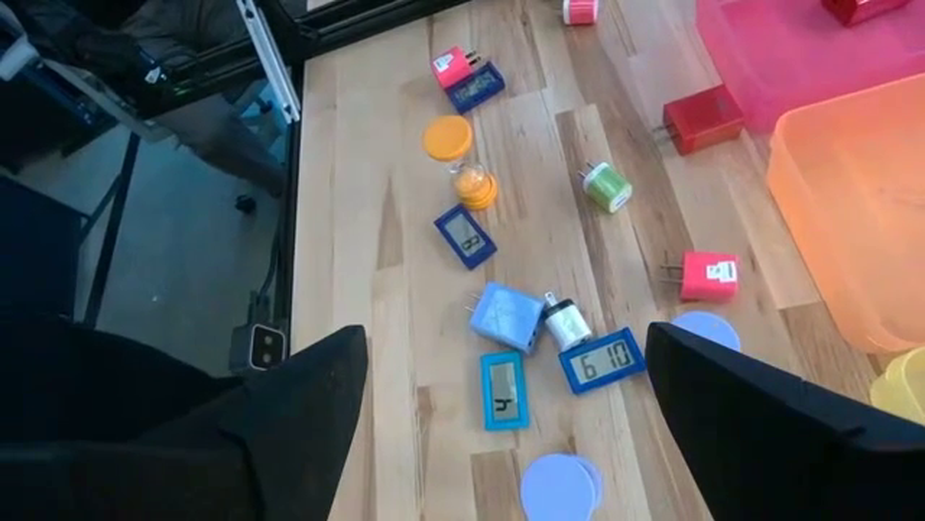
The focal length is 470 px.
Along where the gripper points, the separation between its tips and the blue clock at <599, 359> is 232mm.
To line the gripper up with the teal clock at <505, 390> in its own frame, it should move 18mm to the right and 185mm down.
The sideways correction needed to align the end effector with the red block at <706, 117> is 201mm to the right.
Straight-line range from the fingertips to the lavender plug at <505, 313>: 296mm.
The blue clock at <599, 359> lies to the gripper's right.
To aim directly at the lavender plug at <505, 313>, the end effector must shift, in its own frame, down.
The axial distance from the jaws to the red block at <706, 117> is 342mm.
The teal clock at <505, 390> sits 394mm from the camera.
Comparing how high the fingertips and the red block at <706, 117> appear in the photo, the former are lower.
